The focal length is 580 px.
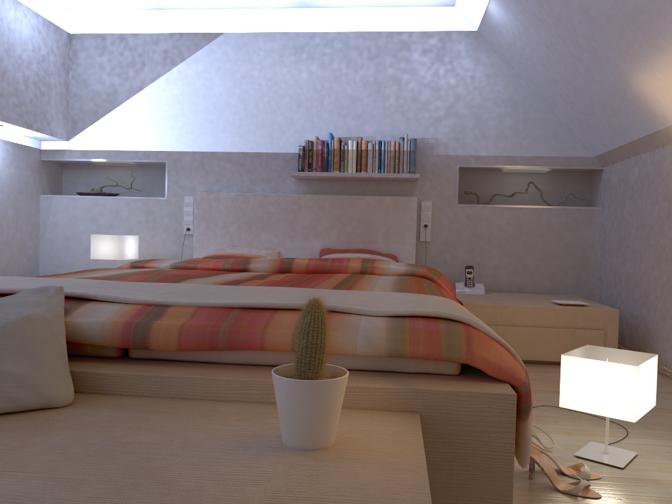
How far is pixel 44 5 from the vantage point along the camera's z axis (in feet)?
13.7

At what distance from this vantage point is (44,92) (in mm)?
4214

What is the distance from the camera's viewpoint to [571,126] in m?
4.06

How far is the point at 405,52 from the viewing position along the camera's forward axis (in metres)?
4.26

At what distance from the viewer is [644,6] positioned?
2.47 meters

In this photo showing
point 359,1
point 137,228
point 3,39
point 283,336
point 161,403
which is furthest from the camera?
point 137,228

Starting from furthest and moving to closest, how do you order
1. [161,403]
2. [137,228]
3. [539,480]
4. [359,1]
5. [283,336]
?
[137,228]
[359,1]
[539,480]
[283,336]
[161,403]

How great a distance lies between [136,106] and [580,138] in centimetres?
329

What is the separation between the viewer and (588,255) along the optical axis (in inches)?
164

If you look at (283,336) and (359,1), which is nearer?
(283,336)

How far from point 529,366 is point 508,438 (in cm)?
210

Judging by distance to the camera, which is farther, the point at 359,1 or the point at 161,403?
the point at 359,1

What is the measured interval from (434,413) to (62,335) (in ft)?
2.86

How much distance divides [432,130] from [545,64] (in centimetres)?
89

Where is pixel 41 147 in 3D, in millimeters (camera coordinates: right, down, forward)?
(-2307, -819, 4551)

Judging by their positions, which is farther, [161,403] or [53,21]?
[53,21]

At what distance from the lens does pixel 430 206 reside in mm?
4241

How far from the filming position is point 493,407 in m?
1.27

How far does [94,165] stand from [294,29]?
2.00 metres

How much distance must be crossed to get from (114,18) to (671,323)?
433cm

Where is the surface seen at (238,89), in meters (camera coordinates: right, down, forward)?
(-0.74, -1.23, 4.39)

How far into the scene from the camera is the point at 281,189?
437 cm

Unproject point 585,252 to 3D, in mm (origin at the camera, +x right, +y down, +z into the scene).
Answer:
(1781, 7, 4162)
